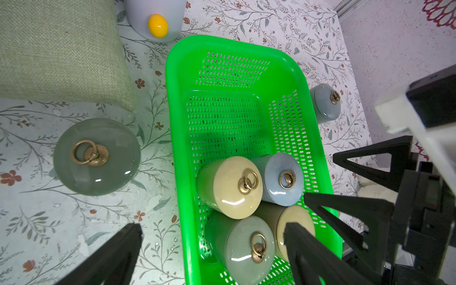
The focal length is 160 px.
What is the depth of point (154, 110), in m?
0.284
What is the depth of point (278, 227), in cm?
23.4
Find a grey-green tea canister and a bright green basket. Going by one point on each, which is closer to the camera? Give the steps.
Grey-green tea canister: pixel (97, 172), depth ≈ 16.2 cm
Bright green basket: pixel (241, 108), depth ≈ 35.2 cm
Depths: 16.2 < 35.2
Answer: grey-green tea canister
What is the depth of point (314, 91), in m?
0.333
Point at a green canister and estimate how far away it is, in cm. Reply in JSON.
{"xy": [241, 240], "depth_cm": 20.3}
